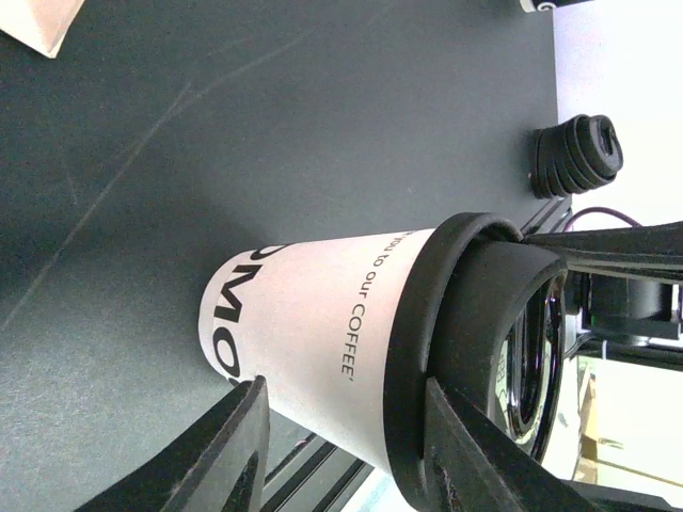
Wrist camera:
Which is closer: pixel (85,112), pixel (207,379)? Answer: pixel (85,112)
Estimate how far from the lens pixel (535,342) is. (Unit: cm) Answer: 12.4 centimeters
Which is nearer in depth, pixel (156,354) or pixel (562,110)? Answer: pixel (156,354)
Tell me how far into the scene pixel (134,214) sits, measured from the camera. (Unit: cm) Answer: 15.0 centimeters
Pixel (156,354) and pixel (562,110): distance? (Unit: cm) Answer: 67.5 centimeters
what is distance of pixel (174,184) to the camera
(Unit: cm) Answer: 16.1 centimeters
